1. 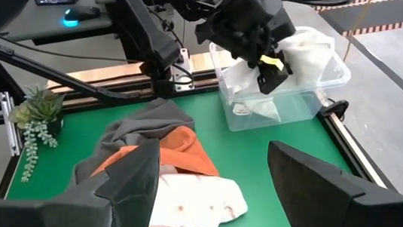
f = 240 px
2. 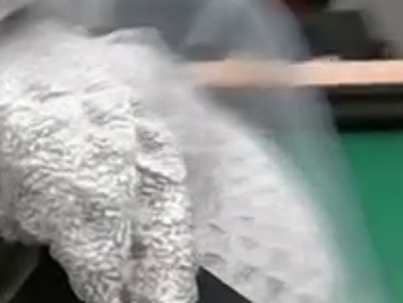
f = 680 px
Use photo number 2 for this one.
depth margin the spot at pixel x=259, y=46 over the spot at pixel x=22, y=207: 13 cm.
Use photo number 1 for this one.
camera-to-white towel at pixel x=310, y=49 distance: 47 cm.
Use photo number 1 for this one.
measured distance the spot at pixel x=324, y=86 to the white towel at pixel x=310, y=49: 7 cm.
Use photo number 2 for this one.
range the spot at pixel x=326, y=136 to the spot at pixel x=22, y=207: 32 cm.
